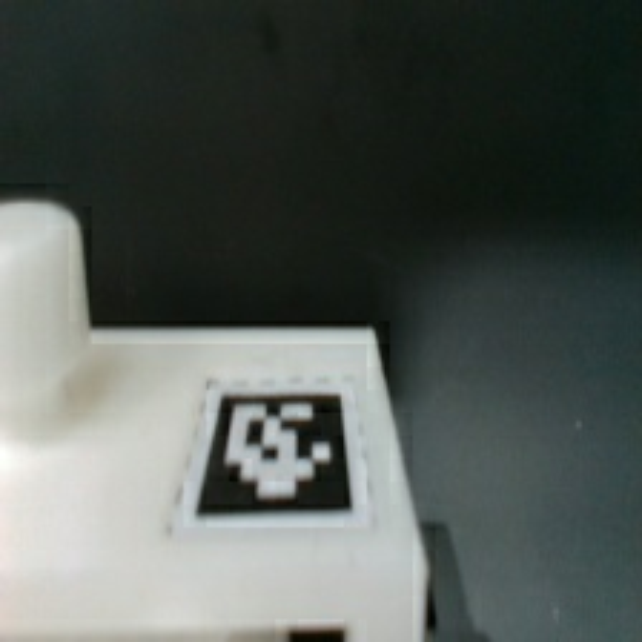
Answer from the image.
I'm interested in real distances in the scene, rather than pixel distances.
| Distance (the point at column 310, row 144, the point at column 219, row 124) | 1.9 centimeters. |
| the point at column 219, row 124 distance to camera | 9.6 centimeters. |
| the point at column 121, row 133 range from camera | 9.6 centimeters. |
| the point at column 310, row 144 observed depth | 9.6 centimeters. |
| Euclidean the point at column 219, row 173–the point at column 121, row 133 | 2.1 centimeters. |
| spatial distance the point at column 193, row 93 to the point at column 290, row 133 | 2.1 centimeters. |
